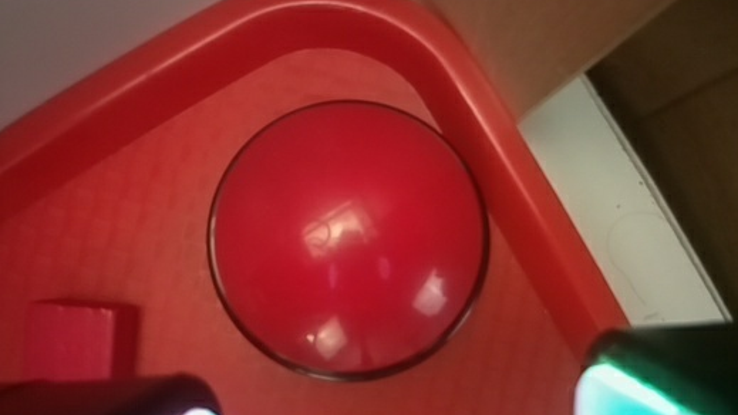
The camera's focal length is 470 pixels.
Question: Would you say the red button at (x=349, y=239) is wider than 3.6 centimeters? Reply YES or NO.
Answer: YES.

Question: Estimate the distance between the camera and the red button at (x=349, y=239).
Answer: 11.7 centimeters.

